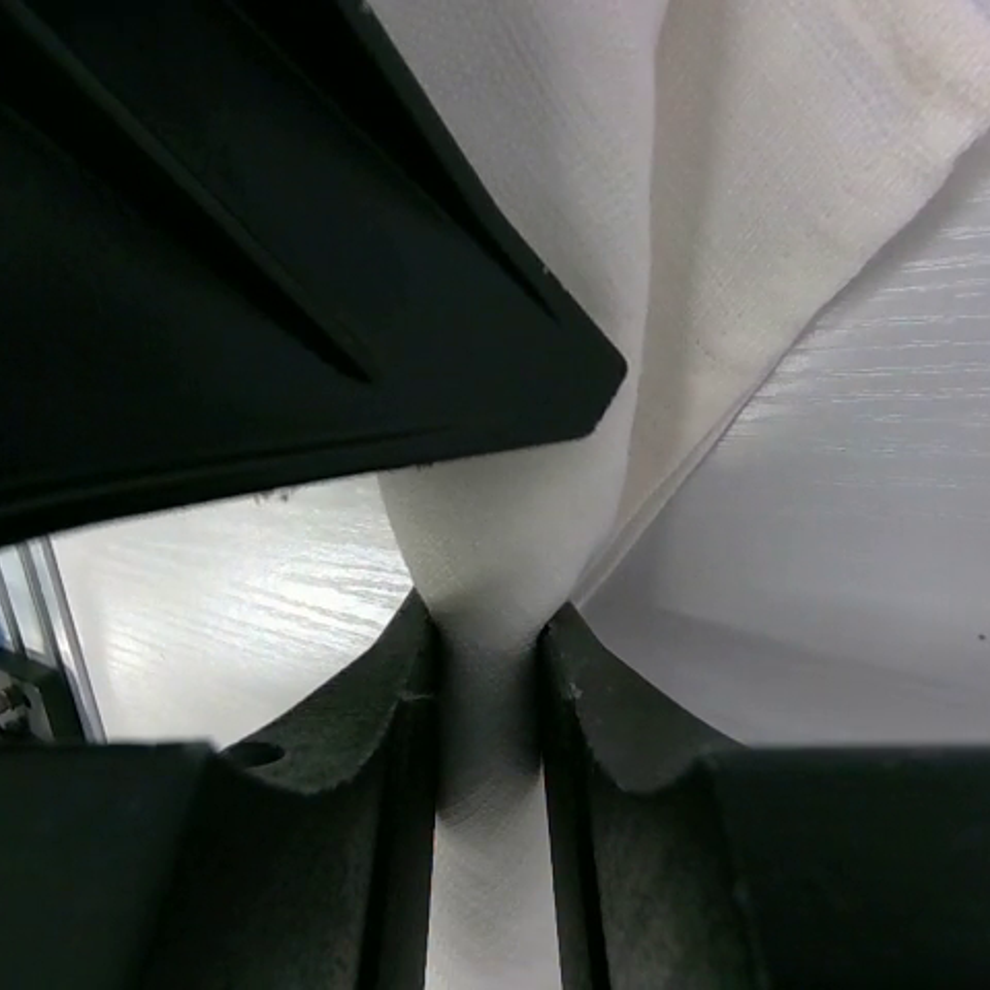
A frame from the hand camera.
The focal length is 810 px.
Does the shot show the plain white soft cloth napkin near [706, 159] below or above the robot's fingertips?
Above.
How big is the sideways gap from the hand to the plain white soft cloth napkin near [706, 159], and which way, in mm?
31mm to the right.
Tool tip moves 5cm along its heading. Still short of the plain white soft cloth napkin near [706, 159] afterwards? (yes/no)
No.
